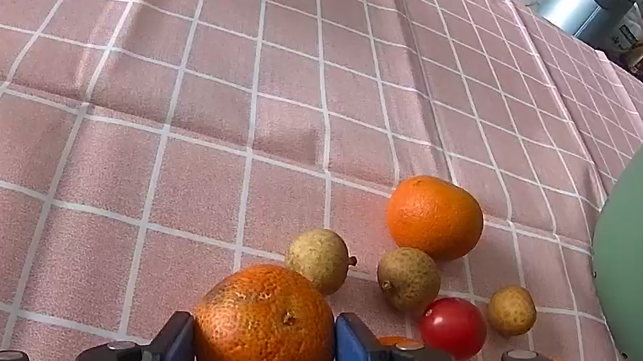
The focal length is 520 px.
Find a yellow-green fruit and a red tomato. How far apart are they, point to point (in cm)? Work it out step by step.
Yellow-green fruit: pixel (319, 256), depth ≈ 18.5 cm
Red tomato: pixel (453, 325), depth ≈ 19.2 cm
Difference in the image plane ≈ 6.2 cm
Depth difference = 19.2 - 18.5 = 0.7 cm
Distance = √(difference in the image plane² + depth difference²) = √(6.2² + 0.7²) = 6.2 cm
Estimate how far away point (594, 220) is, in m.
0.306
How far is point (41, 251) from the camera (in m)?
0.172
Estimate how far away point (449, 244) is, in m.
0.208
